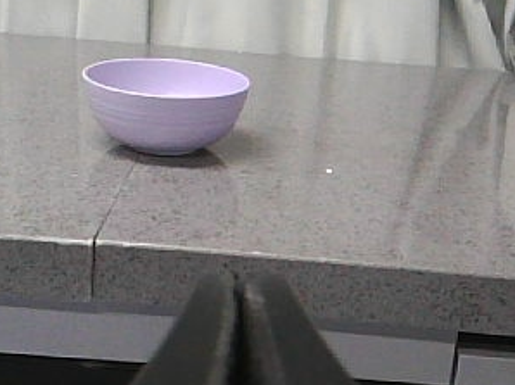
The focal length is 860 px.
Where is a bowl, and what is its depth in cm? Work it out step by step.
Location: (161, 106)
Edge pixels: (90, 106), (242, 106)
Span in the image = 242 - 90 = 152 px
True span: about 11.7 cm
Depth = focal length * true span / span in the image = 860 * 11.7 / 152 = 66.2 cm
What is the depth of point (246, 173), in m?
0.659
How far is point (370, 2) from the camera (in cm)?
113.1
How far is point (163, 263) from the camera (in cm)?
51.9
